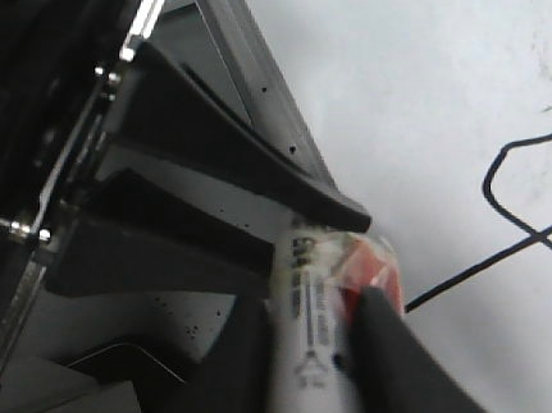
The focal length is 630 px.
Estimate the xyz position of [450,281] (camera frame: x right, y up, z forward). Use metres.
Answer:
(0.066, -0.028, 0.236)

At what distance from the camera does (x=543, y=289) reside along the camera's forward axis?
0.698 ft

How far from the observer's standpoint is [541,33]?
0.678 ft

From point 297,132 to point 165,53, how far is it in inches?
5.60

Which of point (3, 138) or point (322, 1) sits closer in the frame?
point (3, 138)

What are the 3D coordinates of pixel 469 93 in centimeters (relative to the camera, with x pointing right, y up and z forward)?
(7.1, 4.1, 22.5)

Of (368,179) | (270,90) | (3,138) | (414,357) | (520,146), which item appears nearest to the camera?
(414,357)

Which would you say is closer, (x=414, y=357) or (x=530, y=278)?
(x=414, y=357)

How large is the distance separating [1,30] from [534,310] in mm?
183

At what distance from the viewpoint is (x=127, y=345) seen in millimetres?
1042

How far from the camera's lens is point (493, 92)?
0.219 meters

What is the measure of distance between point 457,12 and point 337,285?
14.7cm

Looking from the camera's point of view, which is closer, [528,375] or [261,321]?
[261,321]

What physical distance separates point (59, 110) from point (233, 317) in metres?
0.070

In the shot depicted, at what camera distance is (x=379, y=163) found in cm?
25.2

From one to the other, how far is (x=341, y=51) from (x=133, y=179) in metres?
0.119

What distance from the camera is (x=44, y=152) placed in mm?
144

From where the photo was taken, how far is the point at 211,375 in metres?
0.086

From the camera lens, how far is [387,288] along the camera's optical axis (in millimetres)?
130

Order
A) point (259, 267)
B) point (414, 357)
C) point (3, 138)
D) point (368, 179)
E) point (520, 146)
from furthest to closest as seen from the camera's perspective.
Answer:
point (368, 179), point (520, 146), point (259, 267), point (3, 138), point (414, 357)

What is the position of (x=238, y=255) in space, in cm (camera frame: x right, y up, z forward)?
(-0.9, -1.2, 16.2)

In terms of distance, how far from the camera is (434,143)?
23.5 centimetres
